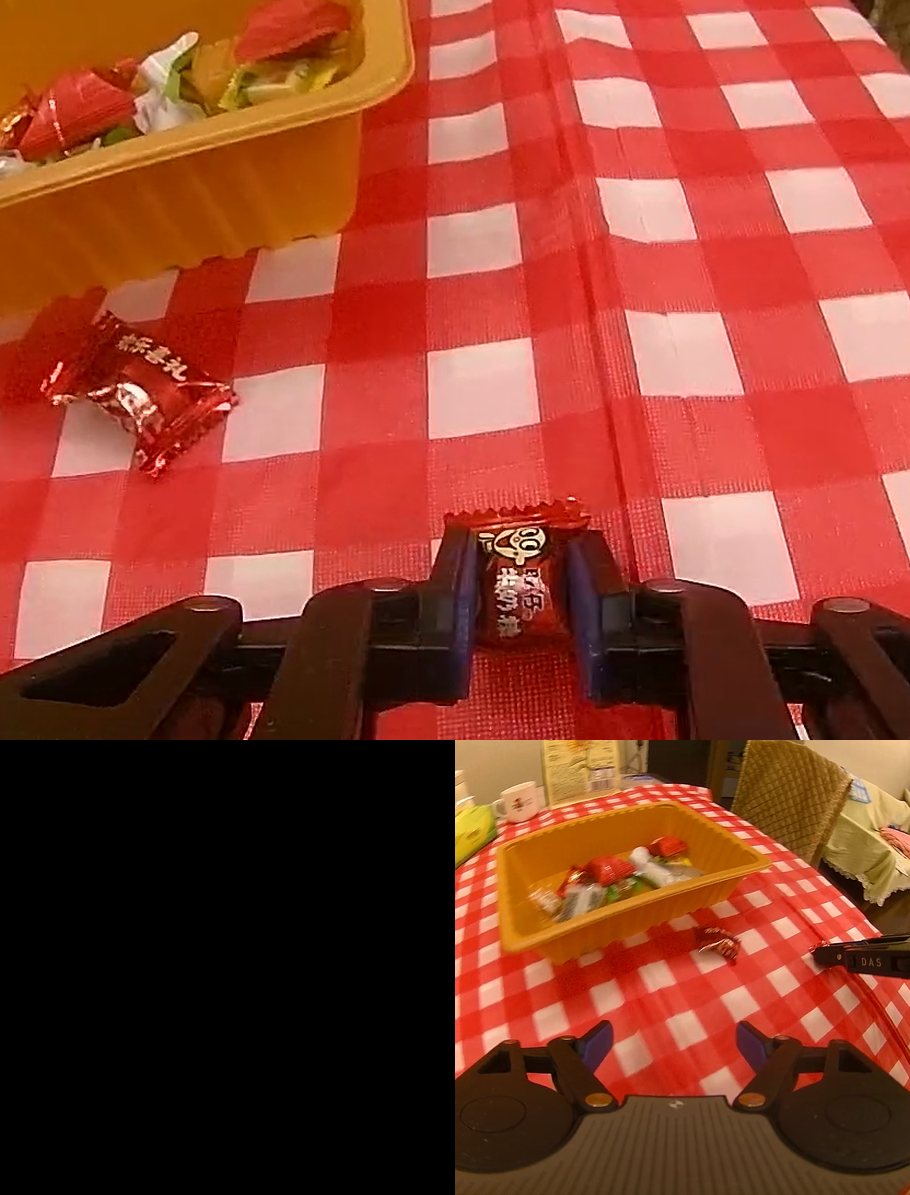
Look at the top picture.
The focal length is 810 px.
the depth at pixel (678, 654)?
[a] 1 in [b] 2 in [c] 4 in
c
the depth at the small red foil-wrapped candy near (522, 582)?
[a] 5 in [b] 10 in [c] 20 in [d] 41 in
a
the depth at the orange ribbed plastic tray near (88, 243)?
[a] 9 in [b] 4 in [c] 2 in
a
